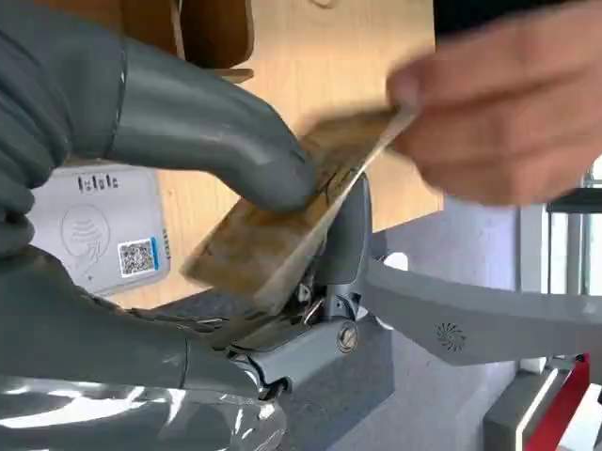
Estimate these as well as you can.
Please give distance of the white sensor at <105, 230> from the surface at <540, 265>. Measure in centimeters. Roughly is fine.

about 319 cm

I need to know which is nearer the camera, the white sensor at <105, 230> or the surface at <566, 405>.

the white sensor at <105, 230>

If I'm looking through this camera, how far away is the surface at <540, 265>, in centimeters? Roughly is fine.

about 284 cm

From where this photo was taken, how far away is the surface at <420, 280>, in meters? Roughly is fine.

about 1.34 m

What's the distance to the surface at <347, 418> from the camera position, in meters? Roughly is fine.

about 1.66 m

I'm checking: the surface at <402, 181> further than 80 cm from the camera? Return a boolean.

false

